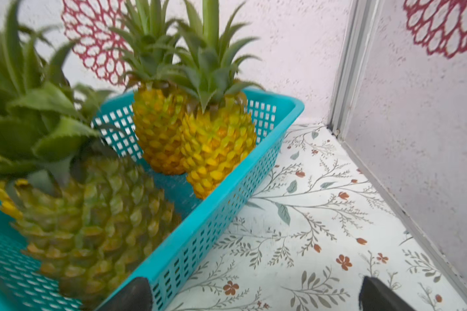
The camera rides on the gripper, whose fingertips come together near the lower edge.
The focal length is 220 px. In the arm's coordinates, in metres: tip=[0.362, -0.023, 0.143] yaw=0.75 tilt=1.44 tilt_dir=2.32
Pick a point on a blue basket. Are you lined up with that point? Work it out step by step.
Blue basket: pixel (1, 300)
Where the gripper would land if lowered straight down: below the image
Offset right in the image ≈ -0.134 m
Offset up in the image ≈ 0.007 m
Image right, in the arm's axes = (cos(yaw), sin(yaw)) = (cos(0.75), sin(0.75)) = (0.732, 0.682)
Image up, in the arm's axes = (-sin(yaw), cos(yaw)) = (-0.682, 0.732)
Move = offset right × image right + offset up × image up = -0.134 × (0.732, 0.682) + 0.007 × (-0.682, 0.732) = (-0.103, -0.086) m
Goal = tip + move = (0.362, -0.023) + (-0.103, -0.086) = (0.259, -0.109) m
Length of the move = √((-0.103)² + (-0.086)²) = 0.134 m
Lined up (within 0.02 m)? 0.134 ≥ 0.02, so no
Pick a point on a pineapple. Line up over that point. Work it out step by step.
Pineapple: pixel (91, 213)
Where the gripper would land if lowered straight down: below the image
Offset right in the image ≈ -0.109 m
Offset up in the image ≈ 0.053 m
Image right, in the arm's axes = (cos(yaw), sin(yaw)) = (cos(0.75), sin(0.75)) = (0.732, 0.682)
Image up, in the arm's axes = (-sin(yaw), cos(yaw)) = (-0.682, 0.732)
Move = offset right × image right + offset up × image up = -0.109 × (0.732, 0.682) + 0.053 × (-0.682, 0.732) = (-0.116, -0.036) m
Goal = tip + move = (0.362, -0.023) + (-0.116, -0.036) = (0.246, -0.059) m
Length of the move = √((-0.116)² + (-0.036)²) = 0.121 m
Lined up to begin with (within 0.02 m)? 0.121 ≥ 0.02, so no
